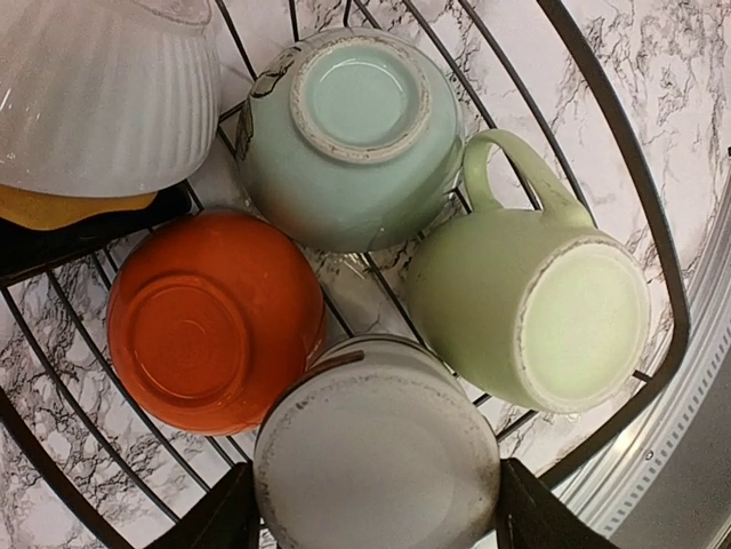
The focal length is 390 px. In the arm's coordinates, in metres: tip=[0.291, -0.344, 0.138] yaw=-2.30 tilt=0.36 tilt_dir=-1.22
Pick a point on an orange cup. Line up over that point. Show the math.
Orange cup: at (217, 313)
Where the gripper would land: (376, 483)
Error right in the image ≈ -0.050 m
Error up in the image ≈ 0.038 m
Image right, in the arm's axes = (cos(yaw), sin(yaw)) = (cos(-2.30), sin(-2.30)) = (-0.666, -0.746)
Image up, in the arm's axes = (-sin(yaw), cos(yaw)) = (0.746, -0.666)
Move = error right * image right + error up * image up = -0.050 * (-0.666, -0.746) + 0.038 * (0.746, -0.666) = (0.062, 0.012) m
New position = tip + move = (0.291, -0.344) + (0.062, 0.012) = (0.353, -0.332) m
Distance to move = sqrt(0.062^2 + 0.012^2) = 0.063 m
Lined up before moving (within 0.02 m)? 0.063 >= 0.02, so no
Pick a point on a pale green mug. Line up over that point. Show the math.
Pale green mug: at (529, 300)
Where the gripper would land: (376, 483)
Error right in the image ≈ 0.046 m
Error up in the image ≈ 0.046 m
Image right, in the arm's axes = (cos(yaw), sin(yaw)) = (cos(-2.30), sin(-2.30)) = (-0.666, -0.746)
Image up, in the arm's axes = (-sin(yaw), cos(yaw)) = (0.746, -0.666)
Move = error right * image right + error up * image up = 0.046 * (-0.666, -0.746) + 0.046 * (0.746, -0.666) = (0.004, -0.065) m
New position = tip + move = (0.291, -0.344) + (0.004, -0.065) = (0.295, -0.409) m
Distance to move = sqrt(0.004^2 + (-0.065)^2) = 0.065 m
Lined up before moving (within 0.02 m)? 0.065 >= 0.02, so no
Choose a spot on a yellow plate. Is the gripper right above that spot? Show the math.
Yellow plate: at (54, 208)
Where the gripper would land: (376, 483)
Error right in the image ≈ -0.087 m
Error up in the image ≈ 0.076 m
Image right, in the arm's axes = (cos(yaw), sin(yaw)) = (cos(-2.30), sin(-2.30)) = (-0.666, -0.746)
Image up, in the arm's axes = (-sin(yaw), cos(yaw)) = (0.746, -0.666)
Move = error right * image right + error up * image up = -0.087 * (-0.666, -0.746) + 0.076 * (0.746, -0.666) = (0.115, 0.014) m
New position = tip + move = (0.291, -0.344) + (0.115, 0.014) = (0.406, -0.330) m
Distance to move = sqrt(0.115^2 + 0.014^2) = 0.116 m
Lined up (within 0.02 m)? 0.116 >= 0.02, so no
